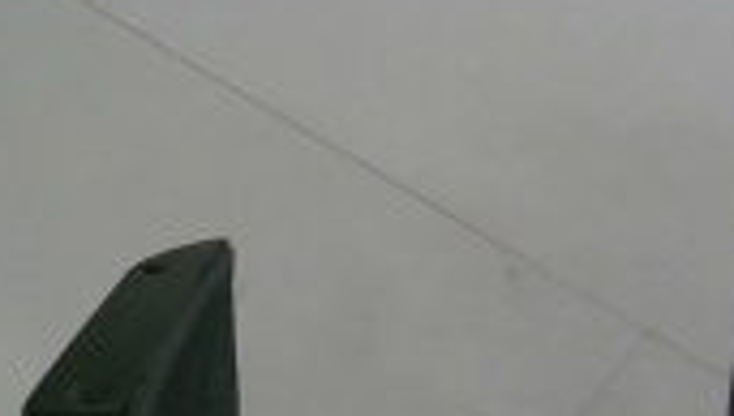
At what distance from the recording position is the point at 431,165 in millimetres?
189

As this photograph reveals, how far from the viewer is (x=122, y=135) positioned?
0.686ft

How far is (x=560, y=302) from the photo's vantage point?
16.4cm

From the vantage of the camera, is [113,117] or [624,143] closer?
[624,143]

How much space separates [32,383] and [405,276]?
0.235 feet

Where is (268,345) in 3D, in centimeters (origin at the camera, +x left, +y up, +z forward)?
(1.8, -2.5, 16.9)

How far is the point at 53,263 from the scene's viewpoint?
0.190 metres

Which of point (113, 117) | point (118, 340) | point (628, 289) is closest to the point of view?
point (118, 340)

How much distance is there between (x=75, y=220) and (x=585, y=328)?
0.349ft

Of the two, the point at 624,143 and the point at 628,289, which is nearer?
the point at 628,289

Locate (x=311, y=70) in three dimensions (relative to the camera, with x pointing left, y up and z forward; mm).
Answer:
(12, 31, 212)

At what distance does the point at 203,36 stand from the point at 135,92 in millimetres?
22

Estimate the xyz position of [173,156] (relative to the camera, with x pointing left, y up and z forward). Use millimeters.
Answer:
(41, 11, 203)

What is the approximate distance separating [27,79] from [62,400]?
6.78 inches

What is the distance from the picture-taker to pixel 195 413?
0.085 m

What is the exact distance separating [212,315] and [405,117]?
112 millimetres

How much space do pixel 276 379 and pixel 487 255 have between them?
45 mm

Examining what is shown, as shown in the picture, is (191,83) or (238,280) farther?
(191,83)

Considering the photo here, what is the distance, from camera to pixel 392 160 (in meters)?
0.192

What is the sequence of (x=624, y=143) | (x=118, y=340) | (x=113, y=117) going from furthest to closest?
(x=113, y=117)
(x=624, y=143)
(x=118, y=340)

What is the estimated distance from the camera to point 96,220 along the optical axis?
0.195 metres

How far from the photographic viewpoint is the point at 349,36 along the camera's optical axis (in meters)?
0.217

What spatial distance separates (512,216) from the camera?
0.583 feet
